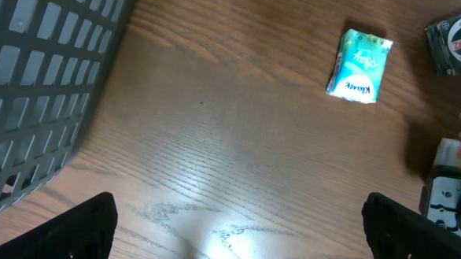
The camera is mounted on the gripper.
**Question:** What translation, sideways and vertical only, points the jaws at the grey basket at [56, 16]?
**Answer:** 5.1 inches to the left and 2.3 inches up to line up with the grey basket.

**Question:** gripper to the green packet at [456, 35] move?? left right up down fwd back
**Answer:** You'd move 9.7 inches to the right, 1.2 inches up and 9.0 inches forward.

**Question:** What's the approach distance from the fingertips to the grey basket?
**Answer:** Around 4.9 inches to go.

